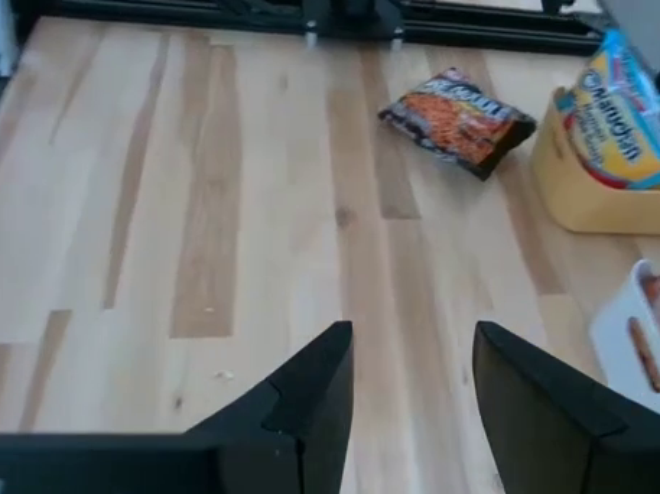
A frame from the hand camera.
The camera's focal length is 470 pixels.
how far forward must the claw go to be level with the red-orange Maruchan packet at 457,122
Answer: 39.6 centimeters.
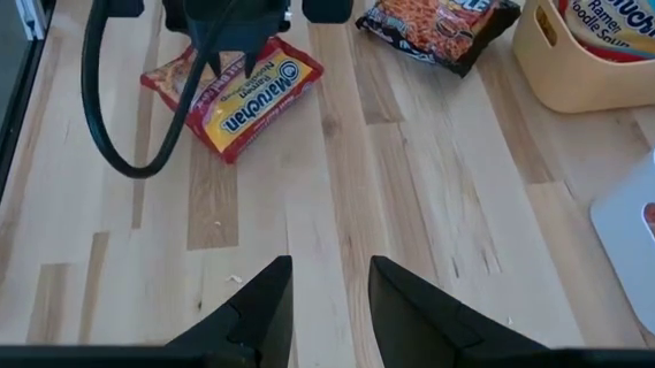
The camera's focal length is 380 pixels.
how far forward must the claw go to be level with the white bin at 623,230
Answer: 16.9 centimeters.
